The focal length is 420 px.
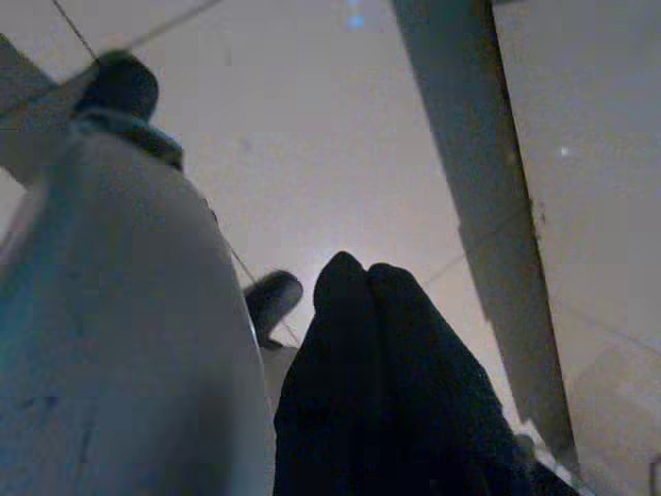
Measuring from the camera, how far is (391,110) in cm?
63.2

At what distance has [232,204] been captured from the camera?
58.6 cm

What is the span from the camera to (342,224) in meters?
0.662

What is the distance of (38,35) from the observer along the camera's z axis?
1.476 ft

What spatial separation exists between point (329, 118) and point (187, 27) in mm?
212

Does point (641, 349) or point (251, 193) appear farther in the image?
point (641, 349)

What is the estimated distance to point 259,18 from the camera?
1.699 ft

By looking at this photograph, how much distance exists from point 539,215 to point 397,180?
33.0cm

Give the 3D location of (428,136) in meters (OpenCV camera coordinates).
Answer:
(0.150, -0.178, 0.675)

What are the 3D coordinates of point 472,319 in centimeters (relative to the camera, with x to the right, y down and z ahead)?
(29.1, 15.3, 88.9)

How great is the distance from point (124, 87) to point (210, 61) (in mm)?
105

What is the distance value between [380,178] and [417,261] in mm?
180

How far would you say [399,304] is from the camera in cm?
7.4

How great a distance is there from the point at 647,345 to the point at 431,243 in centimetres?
42.5

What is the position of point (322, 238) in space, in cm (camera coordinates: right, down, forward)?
(-1.9, -1.5, 65.3)

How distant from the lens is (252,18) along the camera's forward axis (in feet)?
1.691

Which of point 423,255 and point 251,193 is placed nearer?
point 251,193

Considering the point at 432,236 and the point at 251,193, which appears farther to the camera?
the point at 432,236

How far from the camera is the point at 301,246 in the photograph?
64.3cm

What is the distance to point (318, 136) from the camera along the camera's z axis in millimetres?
600

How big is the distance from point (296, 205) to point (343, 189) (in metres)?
0.078
